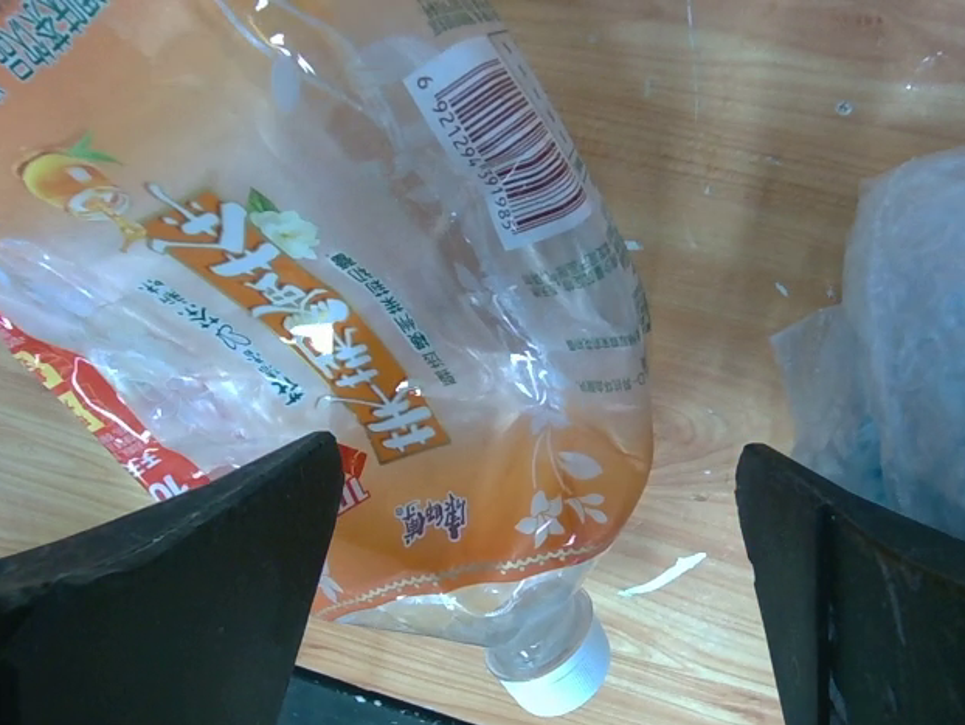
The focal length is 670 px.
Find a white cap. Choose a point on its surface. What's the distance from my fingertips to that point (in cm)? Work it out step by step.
Where the fingertips would meet: at (536, 449), depth: about 14.9 cm
White cap: at (553, 694), depth: about 16.7 cm
Ahead = object depth - fingertip depth = 16.7 - 14.9 = 1.8 cm
Right of the fingertips: about 0.4 cm
Down from the fingertips: about 6.4 cm
Total distance = sqrt(ahead^2 + right^2 + down^2) = sqrt(1.8^2 + 0.4^2 + 6.4^2) = 6.7 cm
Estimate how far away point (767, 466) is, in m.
0.125
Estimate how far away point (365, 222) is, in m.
0.110
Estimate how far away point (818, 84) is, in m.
0.132
